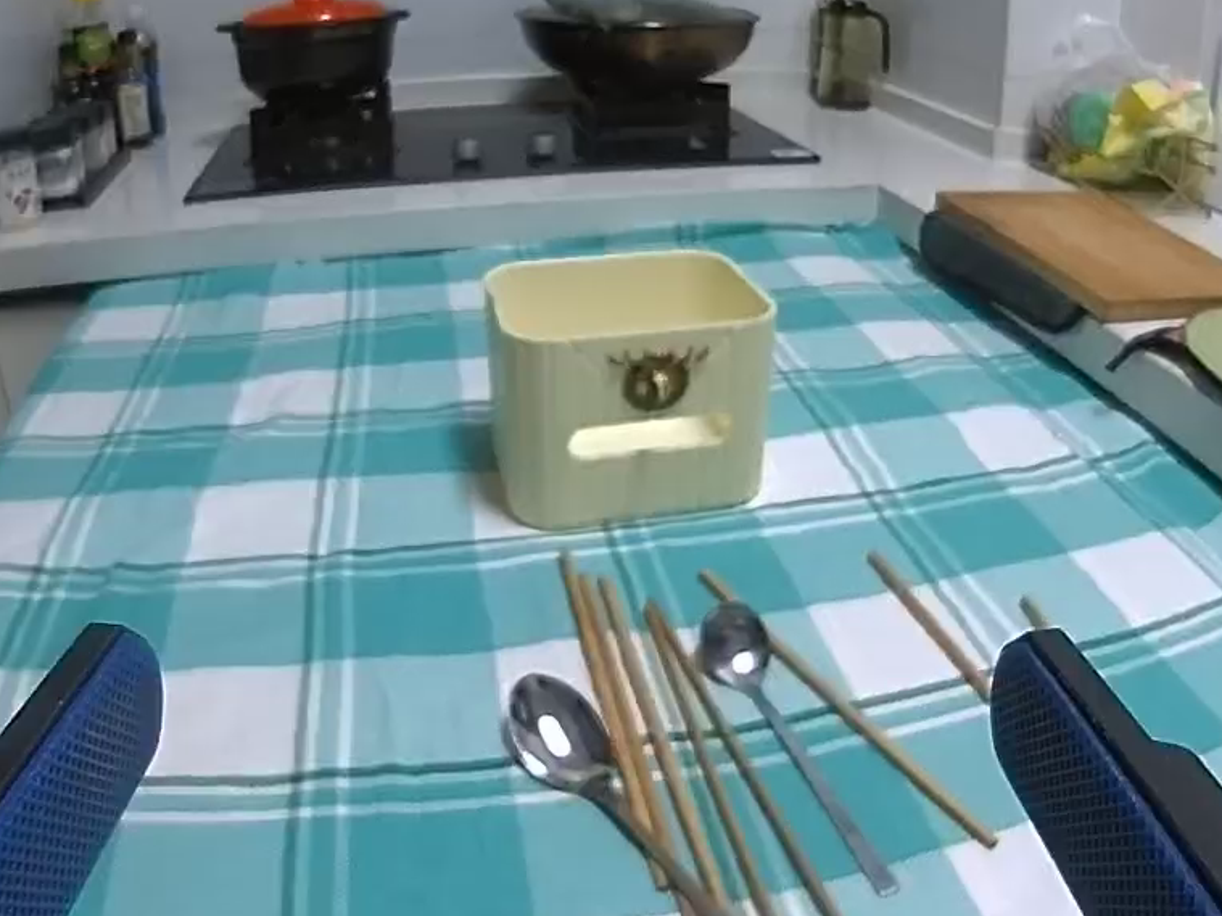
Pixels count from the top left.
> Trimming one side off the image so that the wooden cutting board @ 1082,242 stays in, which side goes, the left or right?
Left.
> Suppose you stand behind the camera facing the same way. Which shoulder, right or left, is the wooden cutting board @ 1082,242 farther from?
Left.
